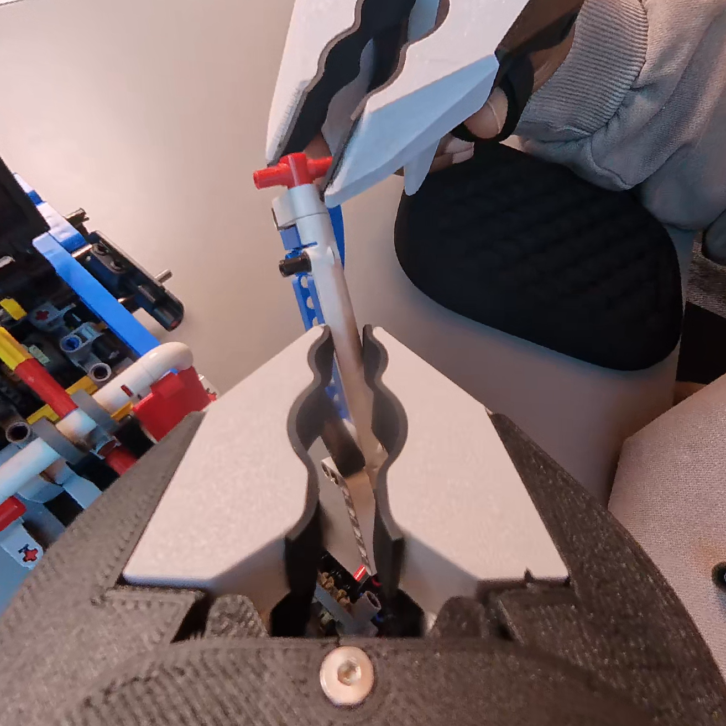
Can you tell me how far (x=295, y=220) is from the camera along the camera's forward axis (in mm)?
126

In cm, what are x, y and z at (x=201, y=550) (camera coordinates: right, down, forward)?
(-2.5, 2.9, 6.6)

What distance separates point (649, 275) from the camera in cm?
27.9

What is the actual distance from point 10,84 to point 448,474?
303 mm

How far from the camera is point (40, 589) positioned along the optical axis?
0.197 ft

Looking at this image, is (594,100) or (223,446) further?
(594,100)

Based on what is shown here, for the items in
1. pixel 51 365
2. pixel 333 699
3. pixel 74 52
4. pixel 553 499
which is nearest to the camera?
pixel 333 699

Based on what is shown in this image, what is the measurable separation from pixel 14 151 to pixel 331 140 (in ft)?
0.565

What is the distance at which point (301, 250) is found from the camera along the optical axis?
130 millimetres

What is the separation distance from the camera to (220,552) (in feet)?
0.217

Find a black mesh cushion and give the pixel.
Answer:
(538, 271)

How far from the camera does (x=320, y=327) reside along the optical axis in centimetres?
12.6

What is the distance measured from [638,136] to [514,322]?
0.133 metres

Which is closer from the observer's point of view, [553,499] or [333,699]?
[333,699]

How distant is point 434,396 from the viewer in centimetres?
10.1

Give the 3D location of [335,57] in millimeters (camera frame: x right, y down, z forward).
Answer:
(-8, -90, 133)

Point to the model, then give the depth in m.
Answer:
[21, 386], 0.153 m

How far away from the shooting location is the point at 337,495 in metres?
0.199

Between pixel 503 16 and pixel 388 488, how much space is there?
143 millimetres

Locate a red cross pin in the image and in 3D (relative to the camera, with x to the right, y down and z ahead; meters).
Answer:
[292, 173], at (-0.020, -0.052, 0.123)
